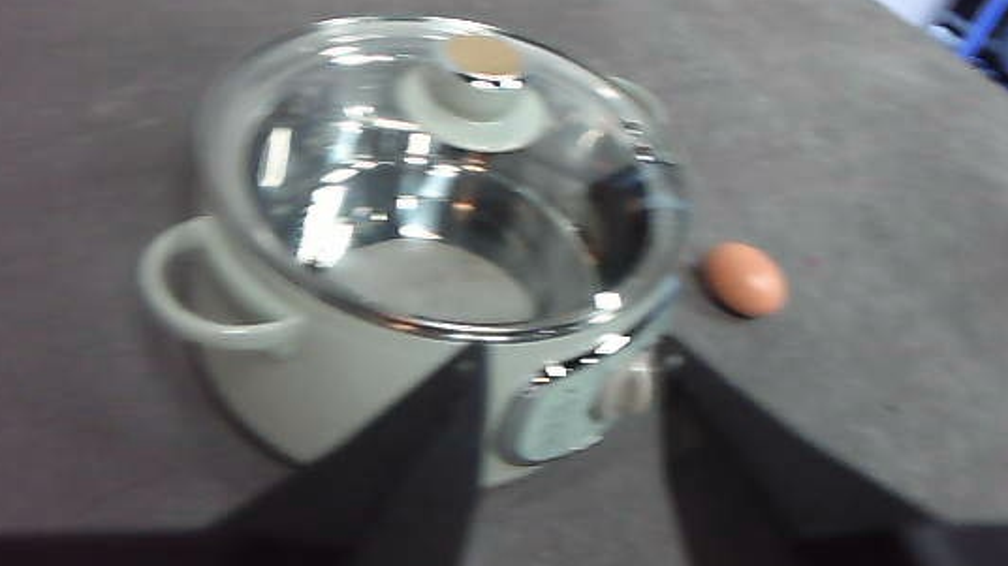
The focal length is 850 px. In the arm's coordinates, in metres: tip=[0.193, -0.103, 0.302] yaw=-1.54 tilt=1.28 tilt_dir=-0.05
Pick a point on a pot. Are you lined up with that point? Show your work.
Pot: at (335, 363)
Where the gripper would land, going straight down: below the picture
Offset right in the picture ≈ -0.054 m
Offset up in the picture ≈ 0.142 m
Picture right, in the arm's axes = (cos(yaw), sin(yaw)) = (cos(-1.54), sin(-1.54)) = (0.031, -1.000)
Picture up, in the arm's axes = (-sin(yaw), cos(yaw)) = (1.000, 0.031)
Move = offset right * picture right + offset up * picture up = -0.054 * (0.031, -1.000) + 0.142 * (1.000, 0.031) = (0.140, 0.058) m
New position = tip + move = (0.193, -0.103) + (0.140, 0.058) = (0.333, -0.045) m
Distance to move = sqrt(0.140^2 + 0.058^2) = 0.152 m
Lined up (within 0.02 m)? 0.152 >= 0.02, so no
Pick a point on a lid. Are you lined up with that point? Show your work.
Lid: at (437, 164)
Where the gripper would land, going straight down: below the picture
Offset right in the picture ≈ -0.031 m
Offset up in the picture ≈ 0.322 m
Picture right, in the arm's axes = (cos(yaw), sin(yaw)) = (cos(-1.54), sin(-1.54)) = (0.031, -1.000)
Picture up, in the arm's axes = (-sin(yaw), cos(yaw)) = (1.000, 0.031)
Move = offset right * picture right + offset up * picture up = -0.031 * (0.031, -1.000) + 0.322 * (1.000, 0.031) = (0.321, 0.041) m
New position = tip + move = (0.193, -0.103) + (0.321, 0.041) = (0.514, -0.062) m
Distance to move = sqrt(0.321^2 + 0.041^2) = 0.324 m
Lined up (within 0.02 m)? 0.324 >= 0.02, so no
